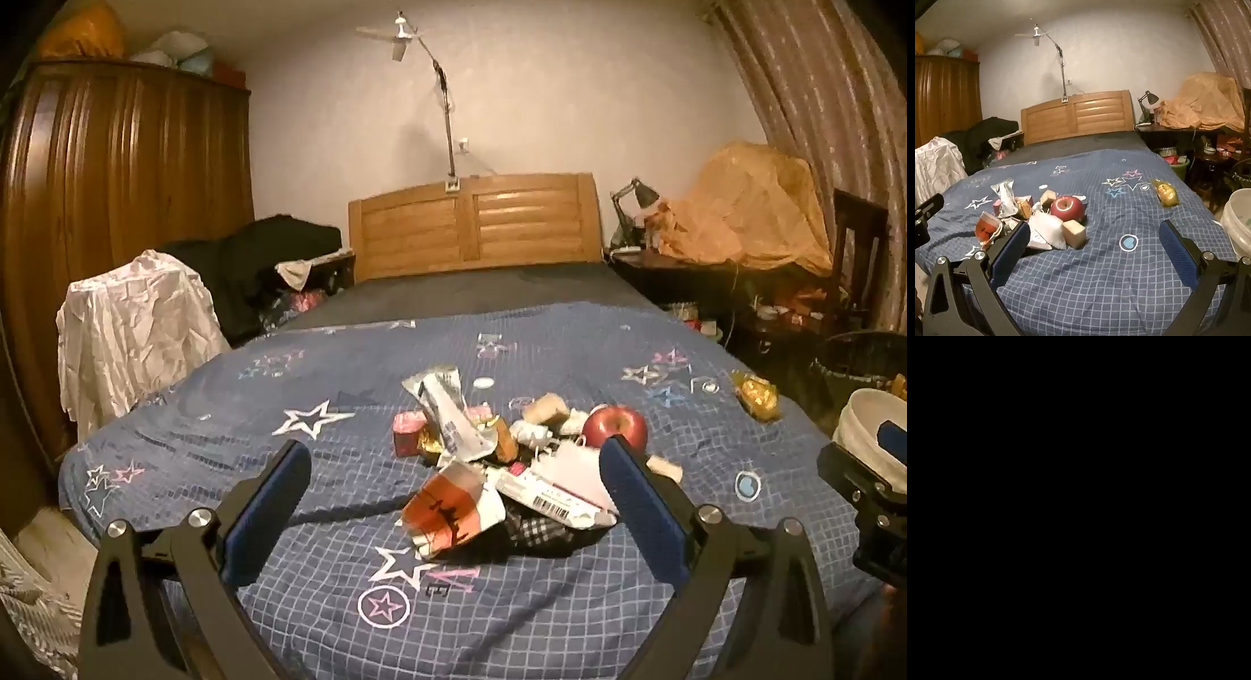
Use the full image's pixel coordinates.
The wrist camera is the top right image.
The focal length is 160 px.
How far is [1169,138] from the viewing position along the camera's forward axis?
1258 mm

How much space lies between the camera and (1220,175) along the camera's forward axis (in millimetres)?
927

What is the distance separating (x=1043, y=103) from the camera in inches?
77.50

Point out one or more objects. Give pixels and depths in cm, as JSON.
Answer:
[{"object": "apple", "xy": [1067, 207], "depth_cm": 34.0}, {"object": "yellow wrapper", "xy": [1165, 192], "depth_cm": 34.9}, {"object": "cluttered dark desk", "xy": [1185, 134], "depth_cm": 115.9}, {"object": "wooden headboard", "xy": [1076, 114], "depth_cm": 191.3}]

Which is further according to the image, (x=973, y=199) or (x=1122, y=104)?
(x=1122, y=104)

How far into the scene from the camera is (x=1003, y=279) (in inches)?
2.45

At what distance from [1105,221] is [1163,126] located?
1363mm

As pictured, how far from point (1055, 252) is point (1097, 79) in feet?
6.54

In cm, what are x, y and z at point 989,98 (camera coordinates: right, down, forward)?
(-152.2, -112.5, 206.9)

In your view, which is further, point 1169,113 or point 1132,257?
point 1169,113

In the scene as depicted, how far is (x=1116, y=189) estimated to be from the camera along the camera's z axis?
48.2cm

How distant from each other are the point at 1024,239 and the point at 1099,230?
0.24 metres

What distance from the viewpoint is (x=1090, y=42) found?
161.7 cm

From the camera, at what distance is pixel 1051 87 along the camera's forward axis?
6.233 feet

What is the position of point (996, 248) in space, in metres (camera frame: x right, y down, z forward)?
(-0.049, 0.044, 0.071)

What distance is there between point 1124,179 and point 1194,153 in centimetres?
80.2

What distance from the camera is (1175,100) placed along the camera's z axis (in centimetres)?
147.4

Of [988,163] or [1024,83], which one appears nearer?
[988,163]
